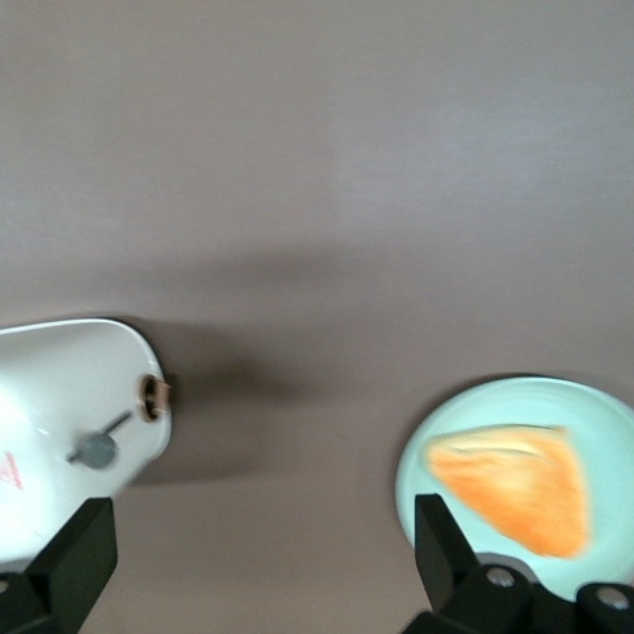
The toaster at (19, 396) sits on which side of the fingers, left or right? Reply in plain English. I'd say left.
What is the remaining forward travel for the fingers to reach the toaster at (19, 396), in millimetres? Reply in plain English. 145 mm along the approach axis.
